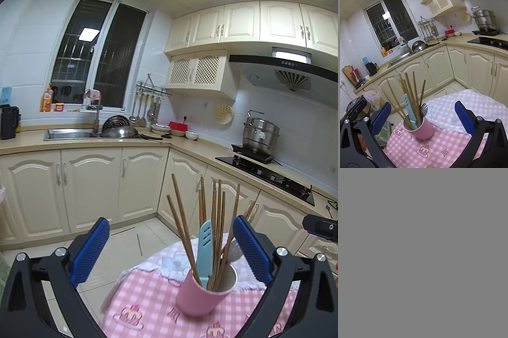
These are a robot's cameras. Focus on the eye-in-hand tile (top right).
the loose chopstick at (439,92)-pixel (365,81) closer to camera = pixel (365,81)
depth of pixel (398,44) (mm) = 1473
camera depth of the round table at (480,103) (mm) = 278
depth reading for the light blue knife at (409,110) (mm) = 256
